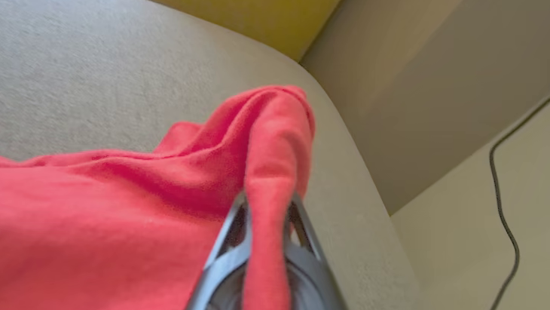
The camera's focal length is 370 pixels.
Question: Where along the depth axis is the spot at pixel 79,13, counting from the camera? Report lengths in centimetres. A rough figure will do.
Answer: The camera is 30 centimetres from the spot at pixel 79,13.

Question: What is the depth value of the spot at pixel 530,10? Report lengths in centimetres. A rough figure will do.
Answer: The depth is 36 centimetres.

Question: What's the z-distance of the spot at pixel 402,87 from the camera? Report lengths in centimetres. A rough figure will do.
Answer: Depth: 42 centimetres.

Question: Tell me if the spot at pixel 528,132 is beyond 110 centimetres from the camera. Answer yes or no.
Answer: No

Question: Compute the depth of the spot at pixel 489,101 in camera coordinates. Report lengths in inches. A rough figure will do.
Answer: Maybe 17 inches.

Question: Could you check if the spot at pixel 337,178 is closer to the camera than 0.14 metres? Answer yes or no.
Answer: No

